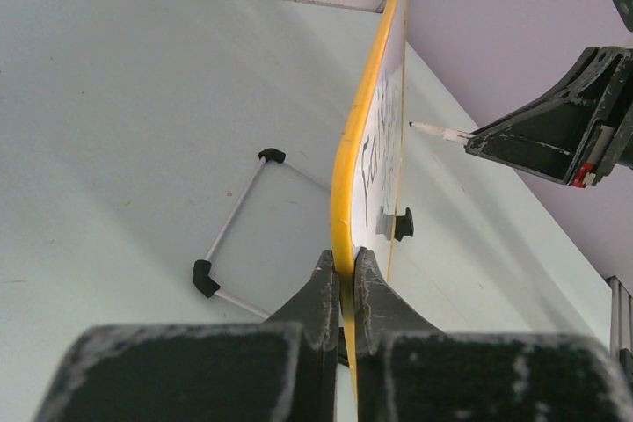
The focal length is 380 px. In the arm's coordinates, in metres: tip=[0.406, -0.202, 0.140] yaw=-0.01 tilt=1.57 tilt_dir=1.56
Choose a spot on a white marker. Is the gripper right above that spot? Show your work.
White marker: at (459, 136)
Spot straight below the gripper: (227, 361)
Gap right in the image: about 0.120 m
Gap up in the image: about 0.175 m
Image right, in the arm's axes = (cos(yaw), sin(yaw)) = (cos(-0.01), sin(-0.01)) = (1.000, -0.010)
Image up, in the arm's axes = (-sin(yaw), cos(yaw)) = (0.010, 1.000)
Move = gap right * image right + gap up * image up = 0.120 * (1.000, -0.010) + 0.175 * (0.010, 1.000) = (0.122, 0.174) m
Goal = tip + move = (0.406, -0.202) + (0.122, 0.174) = (0.528, -0.028) m
Distance to move = sqrt(0.122^2 + 0.174^2) = 0.213 m
Lined up (within 0.02 m)? 0.213 >= 0.02, so no
